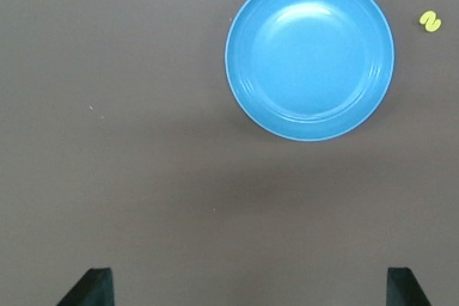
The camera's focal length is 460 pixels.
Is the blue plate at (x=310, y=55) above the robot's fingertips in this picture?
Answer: Yes.
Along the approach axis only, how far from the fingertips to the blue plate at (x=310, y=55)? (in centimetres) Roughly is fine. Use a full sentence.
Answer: Depth-wise, along the approach, the blue plate at (x=310, y=55) lies in front of the fingers by 40 cm.
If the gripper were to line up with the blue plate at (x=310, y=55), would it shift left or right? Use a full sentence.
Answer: In this image, the blue plate at (x=310, y=55) sits on the gripper's right.
